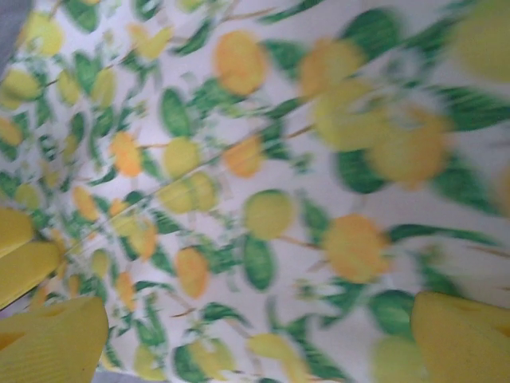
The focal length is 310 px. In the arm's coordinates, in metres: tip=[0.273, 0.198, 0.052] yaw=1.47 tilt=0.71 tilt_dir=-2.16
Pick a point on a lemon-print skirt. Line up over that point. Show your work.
Lemon-print skirt: at (252, 173)
Going straight down, the gripper lands at: (305, 277)
Gap right in the image ≈ -0.023 m
Gap up in the image ≈ 0.038 m
Image right, in the arm's axes = (cos(yaw), sin(yaw)) = (cos(1.47), sin(1.47)) = (0.101, 0.995)
Image up, in the arm's axes = (-sin(yaw), cos(yaw)) = (-0.995, 0.101)
Move = gap right × image right + gap up × image up = -0.023 × (0.101, 0.995) + 0.038 × (-0.995, 0.101) = (-0.040, -0.019) m
Goal = tip + move = (0.273, 0.198) + (-0.040, -0.019) = (0.233, 0.179) m
Length of the move = √((-0.040)² + (-0.019)²) = 0.044 m
Already lined up (within 0.02 m)? 0.044 ≥ 0.02, so no
